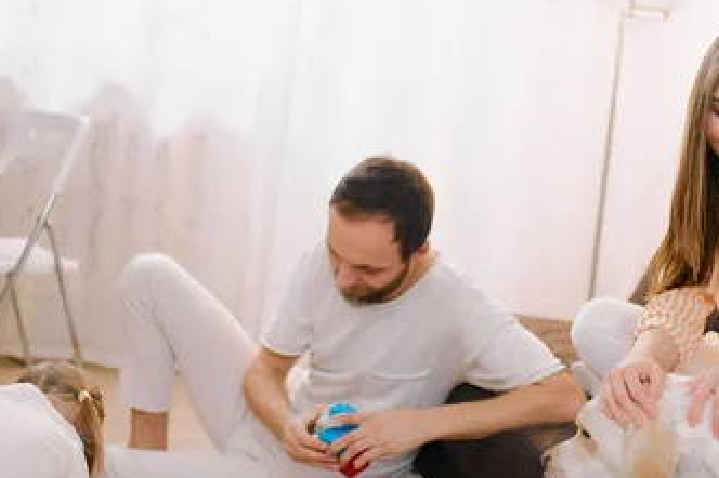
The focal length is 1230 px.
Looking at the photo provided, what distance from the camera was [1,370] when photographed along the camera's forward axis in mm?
3616

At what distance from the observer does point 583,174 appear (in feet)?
12.9

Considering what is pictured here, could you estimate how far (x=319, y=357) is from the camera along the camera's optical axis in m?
2.39

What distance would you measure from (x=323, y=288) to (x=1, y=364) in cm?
168

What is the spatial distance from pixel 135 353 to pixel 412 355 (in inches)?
24.8

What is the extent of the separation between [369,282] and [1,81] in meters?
1.87

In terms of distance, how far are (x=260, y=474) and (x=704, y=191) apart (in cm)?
100

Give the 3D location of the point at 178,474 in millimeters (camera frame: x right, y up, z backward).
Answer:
(-348, -454, -2363)

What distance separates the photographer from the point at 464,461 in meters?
2.28

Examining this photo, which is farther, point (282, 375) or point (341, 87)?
point (341, 87)

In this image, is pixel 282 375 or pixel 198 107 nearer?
pixel 282 375

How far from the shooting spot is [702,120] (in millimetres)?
1948

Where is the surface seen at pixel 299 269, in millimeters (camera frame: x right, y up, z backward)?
(-116, -59, -2399)

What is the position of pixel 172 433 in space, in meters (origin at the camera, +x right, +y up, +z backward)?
(-0.49, -0.51, -3.20)

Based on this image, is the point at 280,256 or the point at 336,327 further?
the point at 280,256

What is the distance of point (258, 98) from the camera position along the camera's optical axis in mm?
3711

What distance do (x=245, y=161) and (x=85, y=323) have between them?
70cm

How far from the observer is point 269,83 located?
3.70 metres

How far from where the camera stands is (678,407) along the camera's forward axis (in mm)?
1704

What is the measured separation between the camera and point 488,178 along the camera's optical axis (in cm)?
386

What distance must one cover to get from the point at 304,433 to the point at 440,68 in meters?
1.92
